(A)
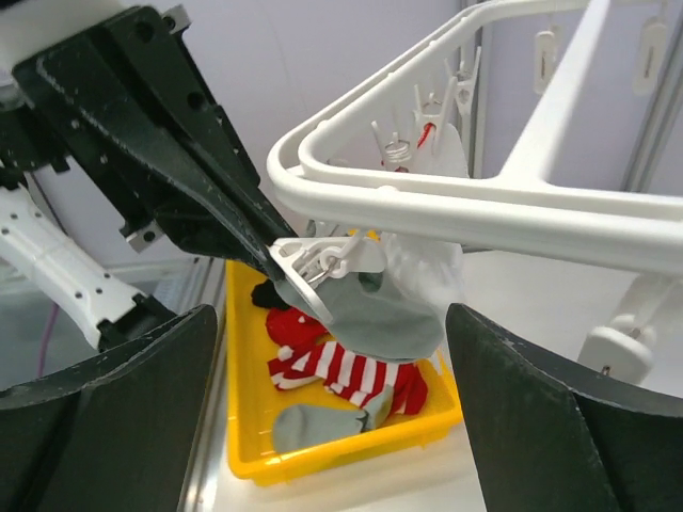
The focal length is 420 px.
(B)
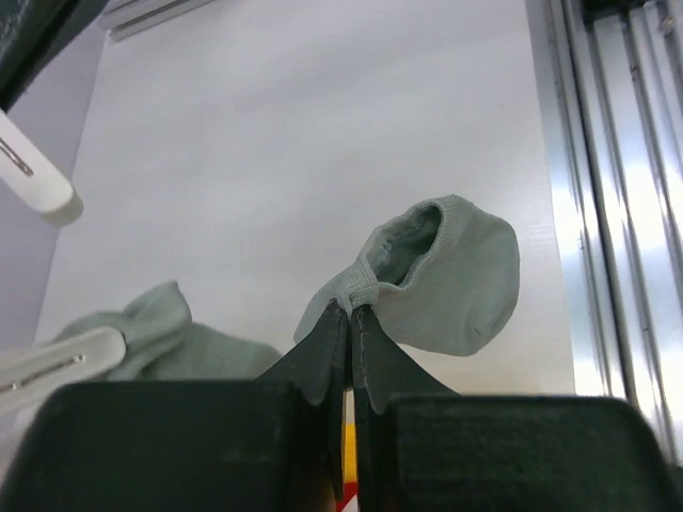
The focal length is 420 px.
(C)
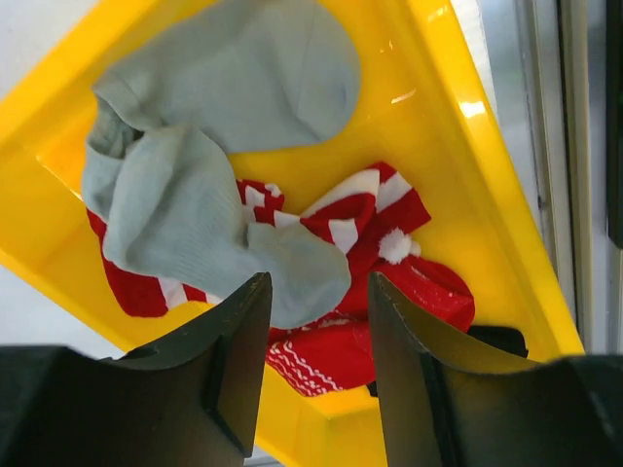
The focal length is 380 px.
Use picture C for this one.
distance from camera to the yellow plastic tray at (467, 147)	15 cm
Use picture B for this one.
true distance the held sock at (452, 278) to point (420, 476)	14 cm
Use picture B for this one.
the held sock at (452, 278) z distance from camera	17 cm
